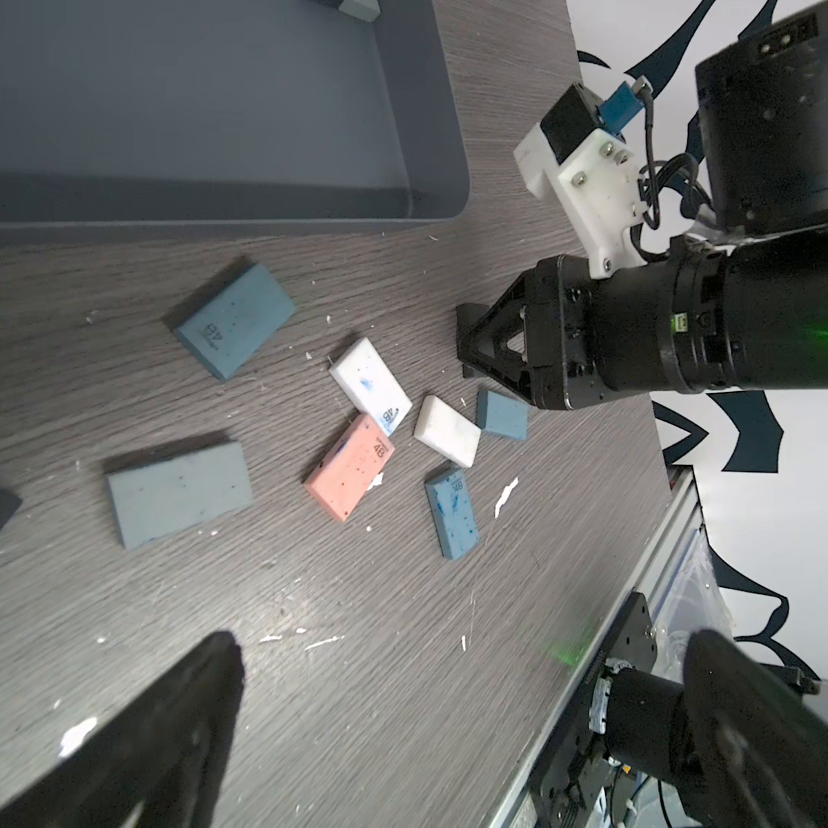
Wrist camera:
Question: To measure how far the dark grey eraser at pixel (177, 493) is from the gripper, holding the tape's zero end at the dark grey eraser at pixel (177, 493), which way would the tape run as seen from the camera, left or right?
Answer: right

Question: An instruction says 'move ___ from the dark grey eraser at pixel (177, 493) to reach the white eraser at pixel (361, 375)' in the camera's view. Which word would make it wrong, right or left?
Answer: left

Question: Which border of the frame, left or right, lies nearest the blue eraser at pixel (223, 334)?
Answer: left

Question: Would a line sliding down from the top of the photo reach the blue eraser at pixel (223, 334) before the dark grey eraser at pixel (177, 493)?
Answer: yes

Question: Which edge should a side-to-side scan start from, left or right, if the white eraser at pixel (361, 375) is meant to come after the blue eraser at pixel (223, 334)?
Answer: left

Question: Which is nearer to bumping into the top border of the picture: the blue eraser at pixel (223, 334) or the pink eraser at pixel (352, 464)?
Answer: the blue eraser

